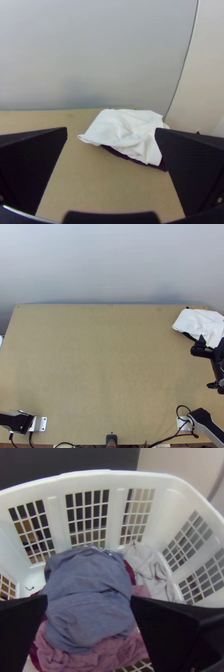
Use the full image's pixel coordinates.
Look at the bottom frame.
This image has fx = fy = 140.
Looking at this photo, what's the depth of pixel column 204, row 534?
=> 30.3 cm
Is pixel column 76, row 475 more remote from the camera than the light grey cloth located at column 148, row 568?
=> no
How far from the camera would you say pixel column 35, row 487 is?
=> 21.1 cm
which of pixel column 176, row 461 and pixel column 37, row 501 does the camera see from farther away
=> pixel column 176, row 461
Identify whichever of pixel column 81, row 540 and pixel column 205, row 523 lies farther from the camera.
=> pixel column 81, row 540
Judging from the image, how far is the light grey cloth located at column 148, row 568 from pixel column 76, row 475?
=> 32.6 cm
